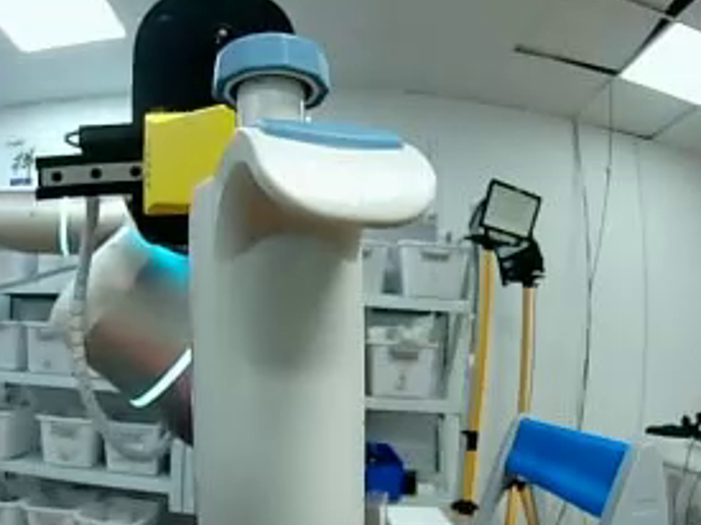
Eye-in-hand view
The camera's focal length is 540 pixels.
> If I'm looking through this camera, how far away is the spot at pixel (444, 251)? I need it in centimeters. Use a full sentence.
The distance from the camera to the spot at pixel (444, 251) is 226.1 centimeters.
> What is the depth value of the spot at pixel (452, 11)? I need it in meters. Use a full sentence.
The estimated depth of the spot at pixel (452, 11) from the camera is 2.223 meters.
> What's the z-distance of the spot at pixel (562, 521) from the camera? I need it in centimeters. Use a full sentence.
In this image, the depth of the spot at pixel (562, 521) is roughly 256.3 centimeters.
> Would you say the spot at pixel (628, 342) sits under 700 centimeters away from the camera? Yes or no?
yes
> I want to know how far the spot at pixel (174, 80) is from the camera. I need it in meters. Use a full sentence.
The spot at pixel (174, 80) is at a depth of 0.200 meters.
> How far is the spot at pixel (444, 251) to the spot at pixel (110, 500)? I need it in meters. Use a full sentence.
Taking depth into account, the spot at pixel (444, 251) and the spot at pixel (110, 500) are 1.945 meters apart.
